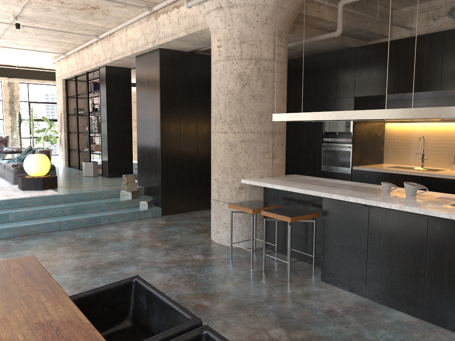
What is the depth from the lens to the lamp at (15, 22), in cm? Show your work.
Opposite edges: (12, 15), (17, 29)
Actual span across the view ≈ 27.4 cm
Span in the image = √((17 - 12)² + (29 - 15)²) = 15 px
Focal length ≈ 390 px
Distance = focal length · actual span / span in the image = 390 · 27.4 / 15 = 712.4 cm
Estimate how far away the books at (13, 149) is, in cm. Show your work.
Opposite edges: (2, 149), (21, 148)
Actual span across the view ≈ 48.0 cm
Span in the image = √((21 - 2)² + (149 - 148)²) = 19 px
Distance = focal length · actual span / span in the image = 390 · 48.0 / 19 = 985.3 cm
